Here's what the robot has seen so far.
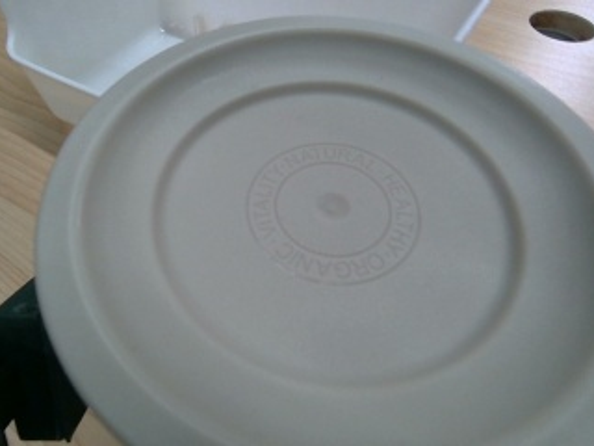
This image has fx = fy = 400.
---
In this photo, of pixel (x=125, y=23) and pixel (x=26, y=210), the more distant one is pixel (x=125, y=23).
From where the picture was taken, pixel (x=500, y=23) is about three hundred twenty-eight millimetres away.
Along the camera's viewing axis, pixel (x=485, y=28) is three hundred twenty-three millimetres out.
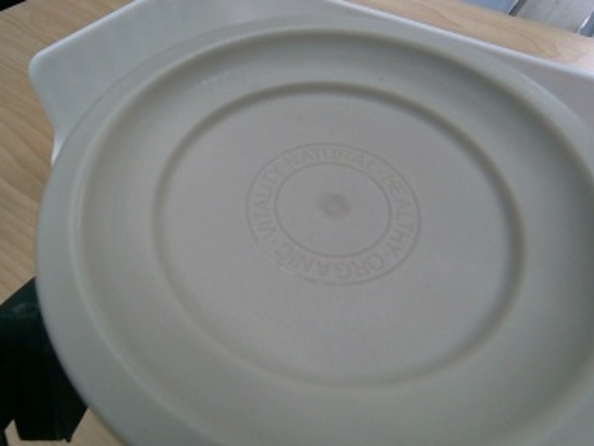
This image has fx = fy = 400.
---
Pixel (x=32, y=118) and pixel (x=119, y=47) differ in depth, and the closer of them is pixel (x=119, y=47).
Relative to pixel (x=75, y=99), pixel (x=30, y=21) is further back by one hundred seventy-five millimetres.
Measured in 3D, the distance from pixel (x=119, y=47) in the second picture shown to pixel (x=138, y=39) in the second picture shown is twelve millimetres.
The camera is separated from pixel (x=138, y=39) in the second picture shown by two hundred five millimetres.
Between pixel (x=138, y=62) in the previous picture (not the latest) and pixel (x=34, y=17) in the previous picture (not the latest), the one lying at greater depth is pixel (x=138, y=62) in the previous picture (not the latest).
